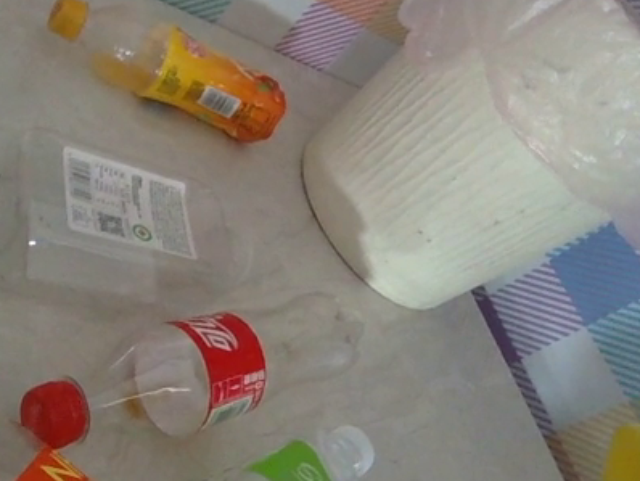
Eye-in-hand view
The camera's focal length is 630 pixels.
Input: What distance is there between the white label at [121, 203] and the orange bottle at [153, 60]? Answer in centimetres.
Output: 16.2 centimeters
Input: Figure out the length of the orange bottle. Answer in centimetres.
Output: 20.4 centimeters
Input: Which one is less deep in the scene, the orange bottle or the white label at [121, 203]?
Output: the white label
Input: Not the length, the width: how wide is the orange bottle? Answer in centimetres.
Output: 5.8 centimeters
